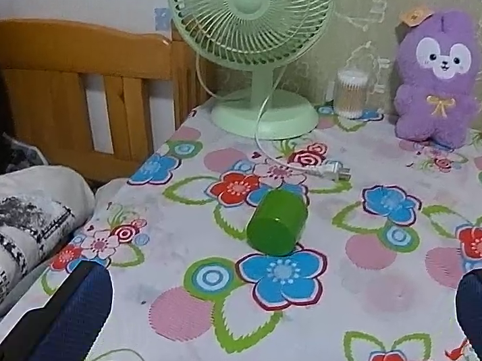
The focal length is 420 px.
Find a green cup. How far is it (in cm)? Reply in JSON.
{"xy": [275, 220], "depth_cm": 38.5}
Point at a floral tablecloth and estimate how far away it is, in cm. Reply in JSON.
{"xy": [208, 349], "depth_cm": 30.2}
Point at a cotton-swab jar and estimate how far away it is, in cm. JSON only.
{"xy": [350, 93], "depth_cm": 70.4}
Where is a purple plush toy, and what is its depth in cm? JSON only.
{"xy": [435, 81], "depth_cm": 61.2}
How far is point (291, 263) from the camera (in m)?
0.399
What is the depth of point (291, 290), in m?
0.367
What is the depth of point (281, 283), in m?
0.375
